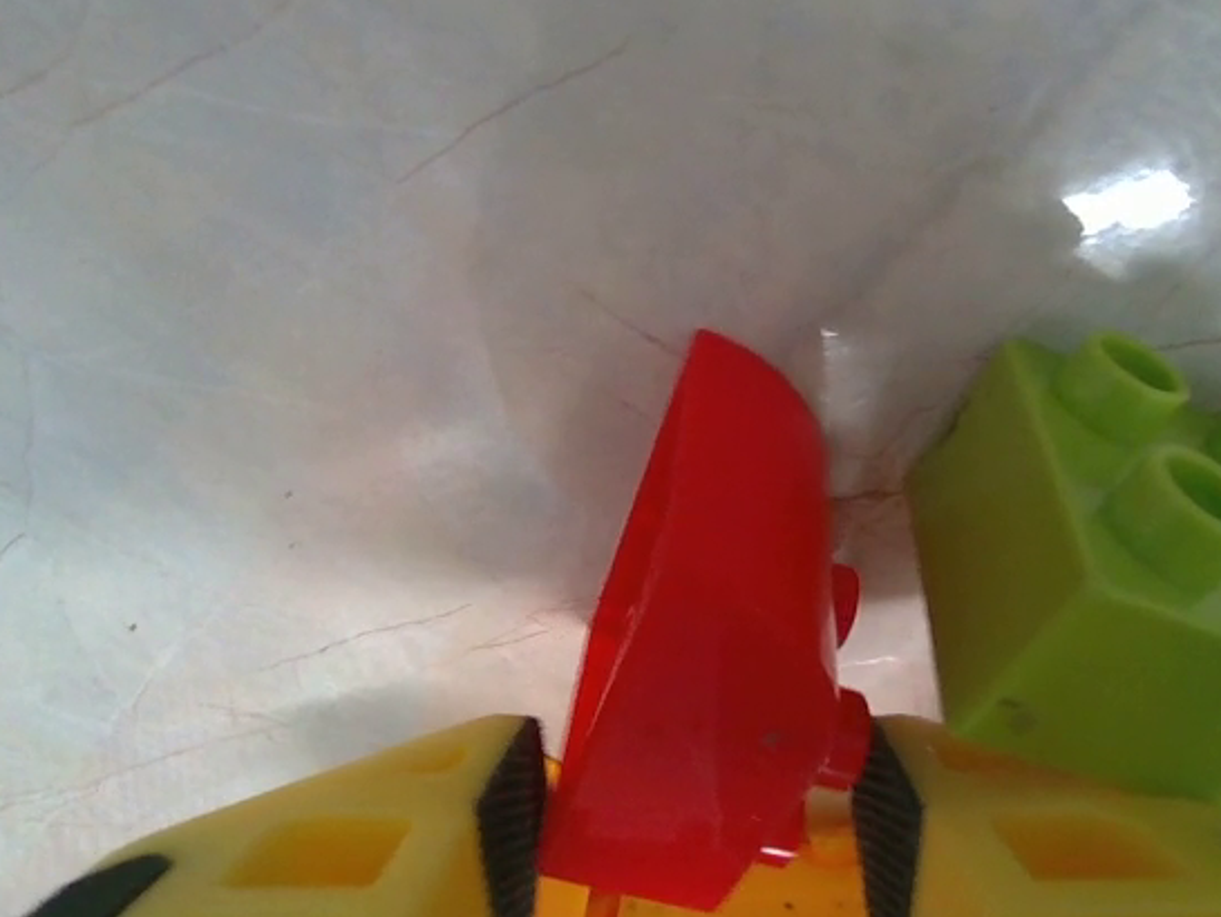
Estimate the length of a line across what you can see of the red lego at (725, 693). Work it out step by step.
True size ≈ 5.1 cm
Edges: (678, 903), (794, 388)
Apparent size = √((794 - 678)² + (903 - 388)²) = 528 px
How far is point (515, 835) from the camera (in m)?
0.079
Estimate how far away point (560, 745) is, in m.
0.125
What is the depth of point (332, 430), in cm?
9.5
